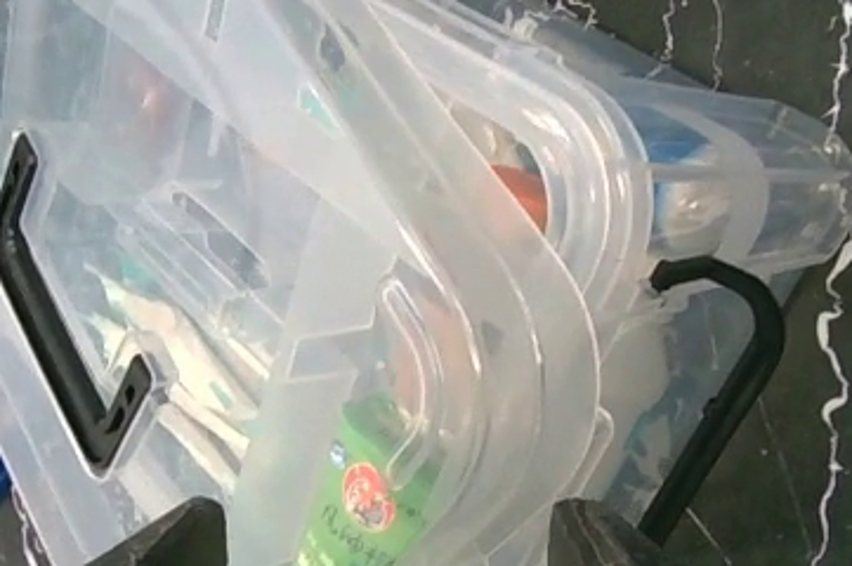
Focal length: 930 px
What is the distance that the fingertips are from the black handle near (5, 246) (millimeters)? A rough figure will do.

189

